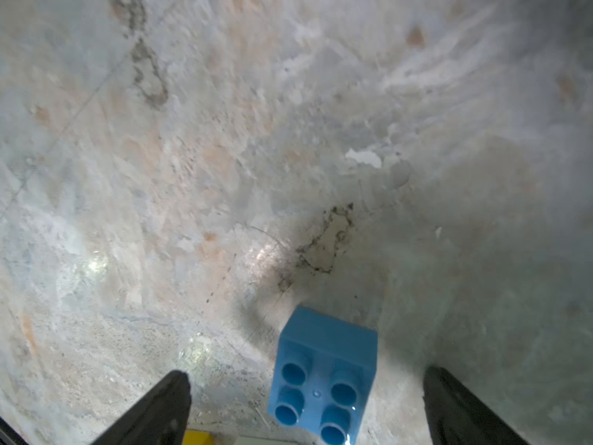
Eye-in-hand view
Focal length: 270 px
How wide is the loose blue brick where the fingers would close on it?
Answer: 3.1 cm or so.
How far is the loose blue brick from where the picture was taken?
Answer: Approximately 9.0 cm.
